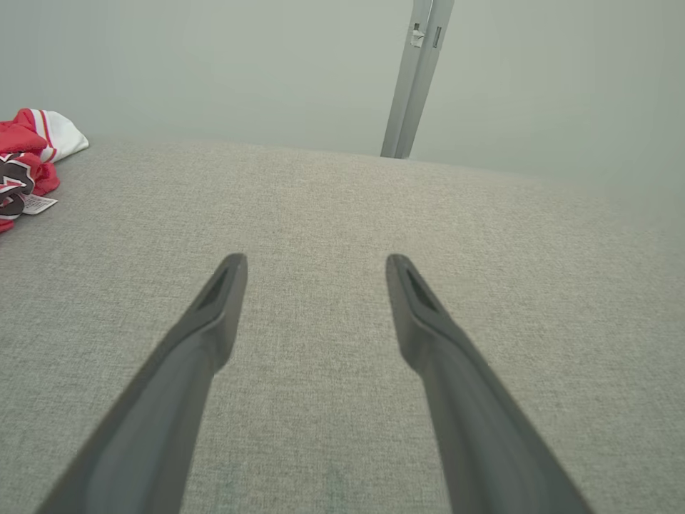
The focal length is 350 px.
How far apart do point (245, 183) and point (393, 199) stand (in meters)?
0.143

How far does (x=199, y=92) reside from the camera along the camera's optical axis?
608 mm

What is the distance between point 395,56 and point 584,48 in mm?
337

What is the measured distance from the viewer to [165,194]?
11.52 inches

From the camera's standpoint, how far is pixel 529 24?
60.8 cm

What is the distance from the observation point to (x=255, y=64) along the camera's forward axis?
0.593 metres

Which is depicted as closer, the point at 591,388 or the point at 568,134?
the point at 591,388

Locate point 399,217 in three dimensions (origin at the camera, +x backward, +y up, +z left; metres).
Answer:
(-0.316, 0.035, -0.050)

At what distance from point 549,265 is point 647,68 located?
64.7 cm

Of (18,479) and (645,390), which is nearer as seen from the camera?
(18,479)

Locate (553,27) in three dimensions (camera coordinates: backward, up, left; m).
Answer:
(-0.612, 0.397, -0.365)

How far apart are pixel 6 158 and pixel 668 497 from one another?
1.531 ft

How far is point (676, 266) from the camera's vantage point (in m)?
0.335

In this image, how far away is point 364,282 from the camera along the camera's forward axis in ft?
0.808

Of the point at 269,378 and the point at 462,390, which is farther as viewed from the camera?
the point at 269,378

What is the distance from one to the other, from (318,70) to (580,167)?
59.0 cm

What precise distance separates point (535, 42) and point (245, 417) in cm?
75.4

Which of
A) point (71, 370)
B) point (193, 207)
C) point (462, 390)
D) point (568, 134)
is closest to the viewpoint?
point (462, 390)

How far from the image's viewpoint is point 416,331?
8.7cm

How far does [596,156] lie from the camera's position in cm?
76.5

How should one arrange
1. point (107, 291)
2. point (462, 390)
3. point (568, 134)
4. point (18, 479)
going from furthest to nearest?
1. point (568, 134)
2. point (107, 291)
3. point (18, 479)
4. point (462, 390)

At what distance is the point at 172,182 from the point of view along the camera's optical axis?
310 mm

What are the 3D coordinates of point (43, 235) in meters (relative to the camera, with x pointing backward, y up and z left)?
(-0.233, 0.016, 0.221)
